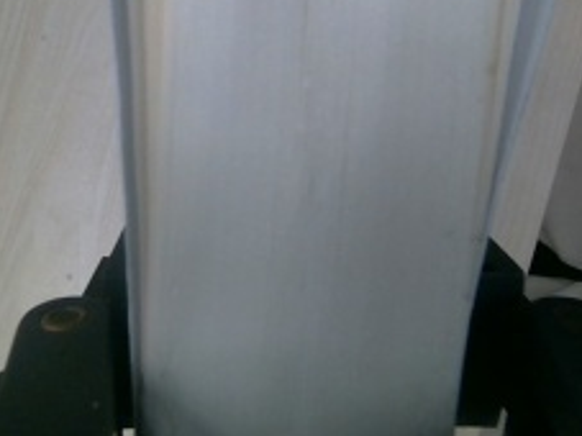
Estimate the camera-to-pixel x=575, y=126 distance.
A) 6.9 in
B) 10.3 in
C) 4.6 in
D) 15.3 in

D

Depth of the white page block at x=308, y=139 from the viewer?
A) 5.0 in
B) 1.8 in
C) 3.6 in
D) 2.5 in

D

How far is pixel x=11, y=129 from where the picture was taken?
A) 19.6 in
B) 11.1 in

B

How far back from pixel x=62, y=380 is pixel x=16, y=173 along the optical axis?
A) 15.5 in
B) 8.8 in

B

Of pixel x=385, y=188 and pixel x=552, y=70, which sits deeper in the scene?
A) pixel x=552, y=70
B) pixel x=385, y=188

A

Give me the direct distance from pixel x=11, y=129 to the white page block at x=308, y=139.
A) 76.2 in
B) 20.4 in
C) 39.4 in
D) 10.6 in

D

